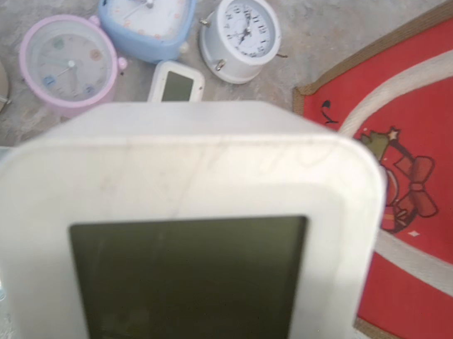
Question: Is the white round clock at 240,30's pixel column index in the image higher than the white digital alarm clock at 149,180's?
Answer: yes

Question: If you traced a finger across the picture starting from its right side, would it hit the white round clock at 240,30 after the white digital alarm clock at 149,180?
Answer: no

